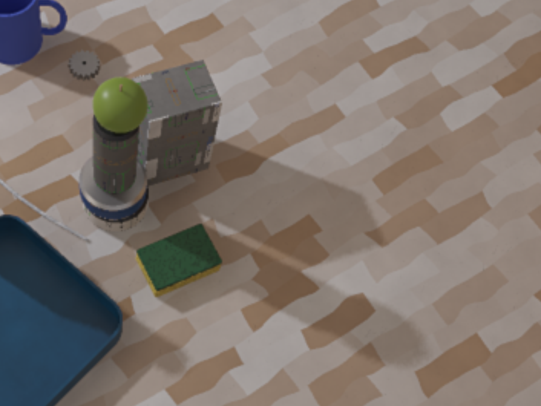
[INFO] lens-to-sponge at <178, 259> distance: 1.20 meters
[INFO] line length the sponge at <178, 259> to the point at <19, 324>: 0.21 meters
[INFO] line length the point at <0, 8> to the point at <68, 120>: 0.19 meters
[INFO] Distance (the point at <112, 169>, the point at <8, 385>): 0.29 meters
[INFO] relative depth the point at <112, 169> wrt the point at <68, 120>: -0.18 meters
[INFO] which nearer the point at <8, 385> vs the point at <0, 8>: the point at <8, 385>
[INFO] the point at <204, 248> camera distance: 1.22 meters
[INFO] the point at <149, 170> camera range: 1.24 meters
